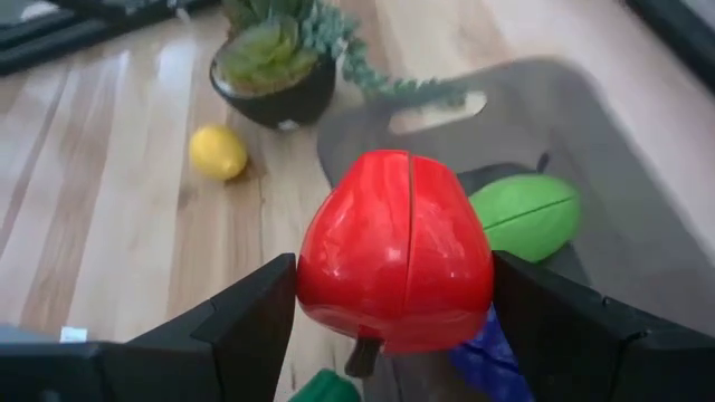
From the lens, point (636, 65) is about 10.5 inches away.
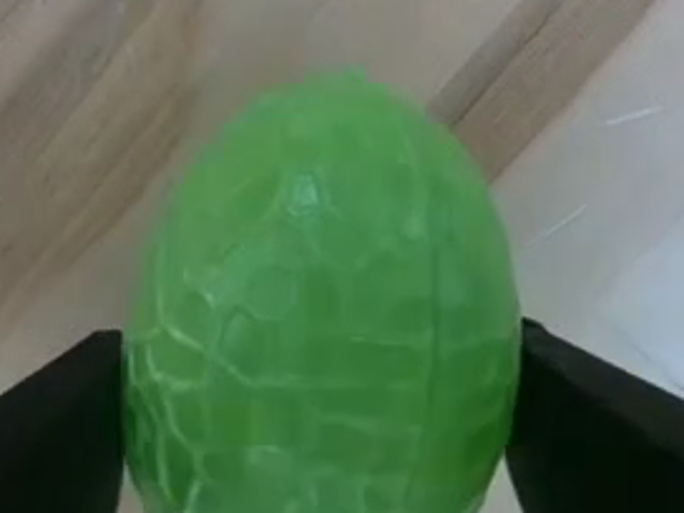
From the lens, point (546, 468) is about 3.7 inches away.
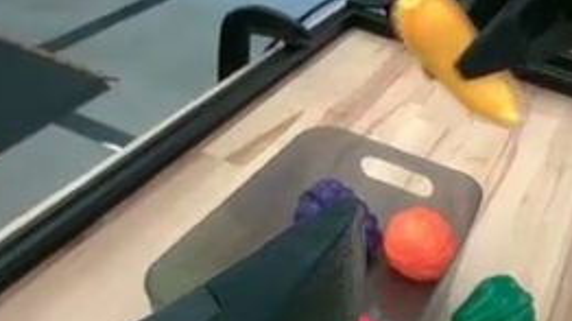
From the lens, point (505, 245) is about 21.5 inches away.
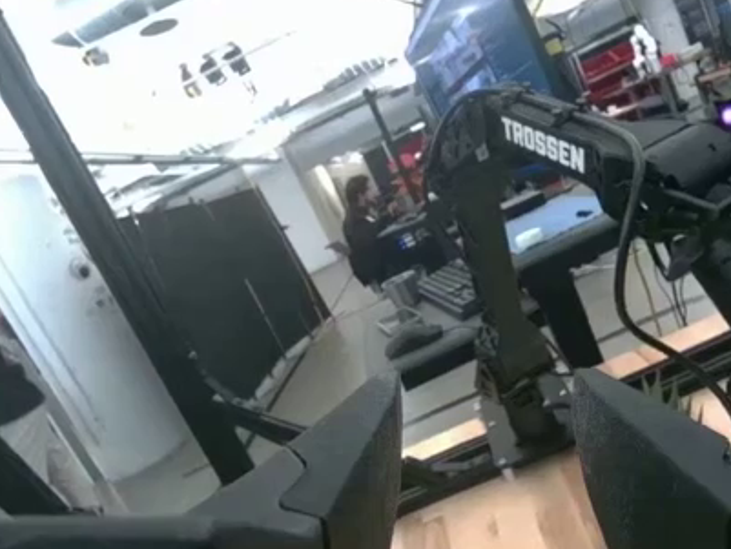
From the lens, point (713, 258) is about 12.8 inches away.
